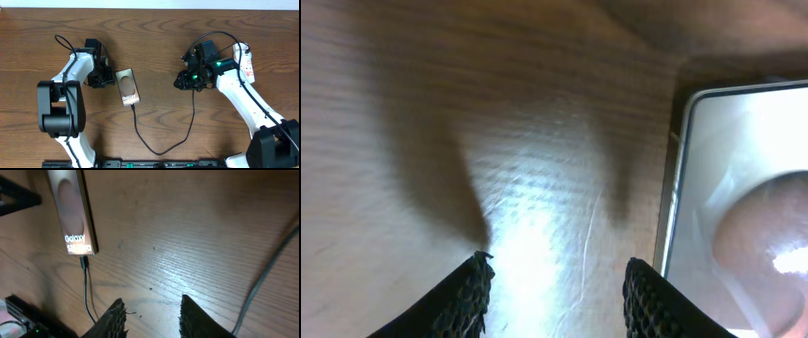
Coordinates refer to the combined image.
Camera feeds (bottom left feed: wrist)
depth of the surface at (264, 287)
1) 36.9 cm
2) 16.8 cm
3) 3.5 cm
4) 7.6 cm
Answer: 2
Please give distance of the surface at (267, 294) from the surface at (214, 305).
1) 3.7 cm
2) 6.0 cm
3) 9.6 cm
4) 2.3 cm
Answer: 2
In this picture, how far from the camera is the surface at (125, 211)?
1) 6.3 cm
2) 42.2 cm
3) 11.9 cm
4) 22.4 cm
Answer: 4
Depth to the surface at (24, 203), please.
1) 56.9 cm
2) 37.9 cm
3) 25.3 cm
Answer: 3
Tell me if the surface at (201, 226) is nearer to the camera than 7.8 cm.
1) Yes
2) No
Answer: 2
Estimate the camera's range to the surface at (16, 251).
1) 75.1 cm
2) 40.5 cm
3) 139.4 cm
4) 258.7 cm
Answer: 2
